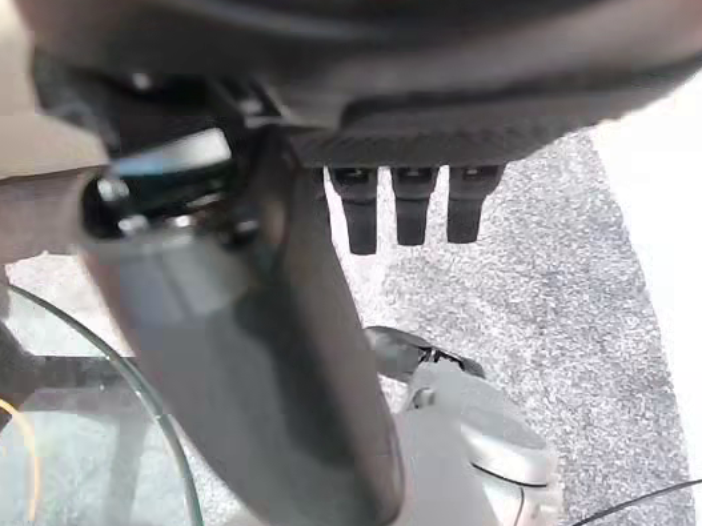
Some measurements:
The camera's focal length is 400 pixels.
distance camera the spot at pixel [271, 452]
about 7.1 cm
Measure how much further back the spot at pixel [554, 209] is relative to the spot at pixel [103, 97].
about 57.7 cm
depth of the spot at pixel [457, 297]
about 61.1 cm
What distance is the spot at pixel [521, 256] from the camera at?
about 61.7 cm
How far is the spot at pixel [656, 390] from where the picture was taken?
about 54.4 cm
